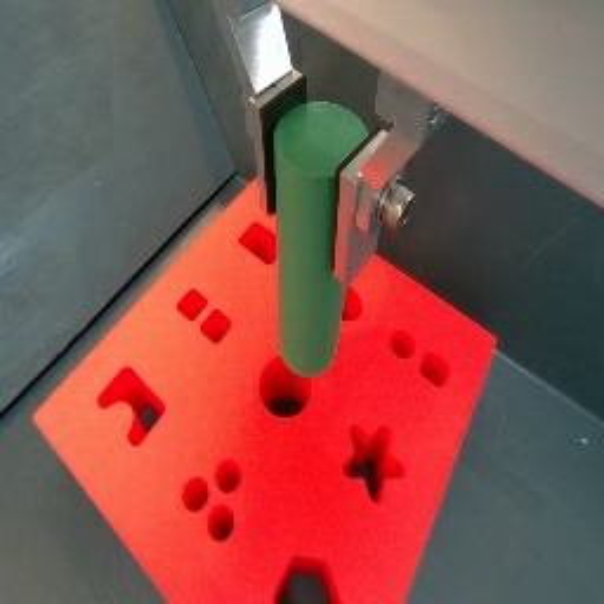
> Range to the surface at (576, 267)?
It's 26.6 cm away.
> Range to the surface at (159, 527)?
It's 20.4 cm away.
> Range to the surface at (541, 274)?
It's 28.0 cm away.
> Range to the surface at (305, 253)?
It's 13.6 cm away.
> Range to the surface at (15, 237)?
It's 29.3 cm away.
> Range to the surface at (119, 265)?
It's 33.5 cm away.
